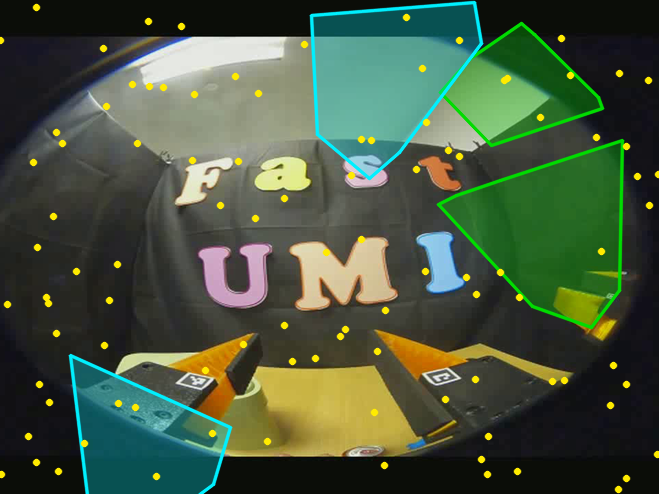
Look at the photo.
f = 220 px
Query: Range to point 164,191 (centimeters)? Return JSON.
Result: {"result_cm": 84.9}
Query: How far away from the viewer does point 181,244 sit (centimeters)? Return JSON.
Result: {"result_cm": 75.2}
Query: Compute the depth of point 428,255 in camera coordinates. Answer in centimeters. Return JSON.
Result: {"result_cm": 73.0}
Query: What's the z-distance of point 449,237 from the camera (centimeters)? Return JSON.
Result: {"result_cm": 74.1}
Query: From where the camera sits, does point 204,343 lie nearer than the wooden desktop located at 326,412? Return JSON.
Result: {"result": false}
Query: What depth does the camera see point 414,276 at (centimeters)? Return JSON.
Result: {"result_cm": 72.2}
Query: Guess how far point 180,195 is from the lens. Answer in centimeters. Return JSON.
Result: {"result_cm": 84.7}
